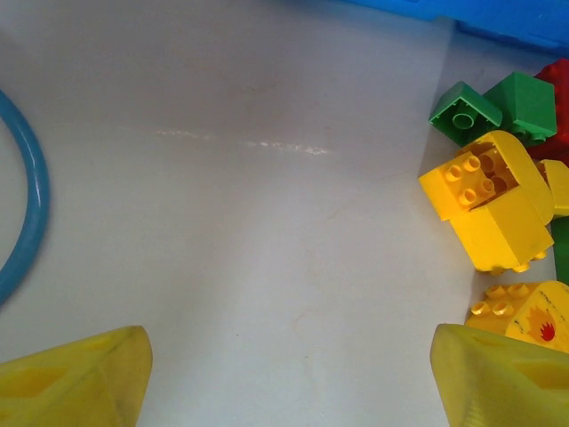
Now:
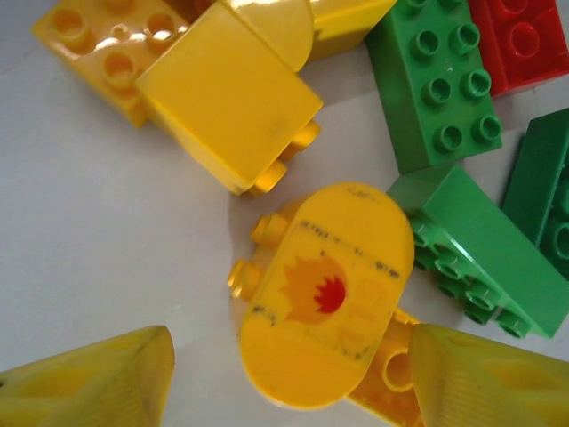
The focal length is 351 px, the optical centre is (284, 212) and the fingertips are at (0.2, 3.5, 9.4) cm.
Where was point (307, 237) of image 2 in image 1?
[541, 299]
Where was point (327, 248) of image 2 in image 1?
[549, 308]
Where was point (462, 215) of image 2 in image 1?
out of view
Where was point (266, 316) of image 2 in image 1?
[519, 327]
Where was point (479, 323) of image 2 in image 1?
out of view
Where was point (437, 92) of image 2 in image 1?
out of view
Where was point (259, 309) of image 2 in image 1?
[516, 322]
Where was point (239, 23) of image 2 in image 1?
[525, 197]
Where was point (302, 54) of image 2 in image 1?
[548, 218]
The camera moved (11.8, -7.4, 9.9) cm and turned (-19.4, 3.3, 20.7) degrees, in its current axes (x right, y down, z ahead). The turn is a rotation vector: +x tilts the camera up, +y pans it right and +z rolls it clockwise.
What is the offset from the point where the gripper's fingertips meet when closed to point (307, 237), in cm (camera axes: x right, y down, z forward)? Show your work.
In image 1: (541, 299)
Lens distortion: small
Corrected for the turn = (541, 299) rotated by (19.4, -3.3, -20.7) degrees = (508, 89)
Shift in x = 508 - 307 = 201 px
Pixels from centre = 508 - 284 = 224 px
Depth = (focal length * move right - pixels from centre * move ahead) / shift = (351 * 11.8 - 224 * 9.9) / 201 = (4141.8 - 2217.6) / 201 = 1924.2 / 201 = 9.6 cm
Right of the camera = (x - centre x) * depth / focal length = (307 - 284) * 9.6 / 351 = 0.6 cm
Down from the camera = (y - centre y) * depth / focal length = (237 - 212) * 9.6 / 351 = 0.7 cm
Offset = (right, down, depth) - fingertips = (0.6, 0.7, 9.6) - (0.2, 3.5, 9.4) = (0.4, -2.8, 0.2) cm
Would closing now pinch that exact spot? no
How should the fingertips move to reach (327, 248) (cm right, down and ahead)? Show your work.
In image 1: (549, 308)
Lens distortion: small
Corrected for the turn = (549, 308) rotated by (19.4, -3.3, -20.7) degrees = (517, 95)
Shift in x = 517 - 327 = 190 px
Pixels from centre = 517 - 284 = 233 px
Depth = (focal length * move right - pixels from centre * move ahead) / shift = (351 * 11.8 - 233 * 9.9) / 190 = (4141.8 - 2306.7) / 190 = 1835.1 / 190 = 9.7 cm
Right of the camera = (x - centre x) * depth / focal length = (327 - 284) * 9.7 / 351 = 1.2 cm
Down from the camera = (y - centre y) * depth / focal length = (248 - 212) * 9.7 / 351 = 1.0 cm
Offset = (right, down, depth) - fingertips = (1.2, 1.0, 9.7) - (0.2, 3.5, 9.4) = (1.0, -2.5, 0.3) cm
Would closing now pinch that exact spot? no
